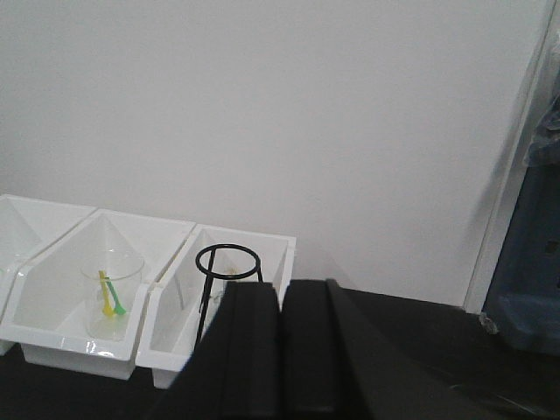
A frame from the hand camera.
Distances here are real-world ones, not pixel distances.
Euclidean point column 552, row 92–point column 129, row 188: 0.643 m
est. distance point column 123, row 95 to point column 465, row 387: 0.640 m
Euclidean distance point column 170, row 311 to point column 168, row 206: 0.242 m
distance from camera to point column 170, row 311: 0.539 m
